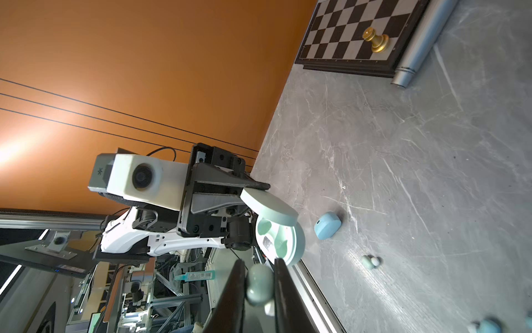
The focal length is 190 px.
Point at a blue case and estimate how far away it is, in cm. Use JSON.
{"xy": [327, 224], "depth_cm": 36.6}
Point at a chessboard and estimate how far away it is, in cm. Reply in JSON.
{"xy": [335, 49], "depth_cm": 43.8}
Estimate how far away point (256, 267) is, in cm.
8.7
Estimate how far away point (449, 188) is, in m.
0.254
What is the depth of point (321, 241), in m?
0.415
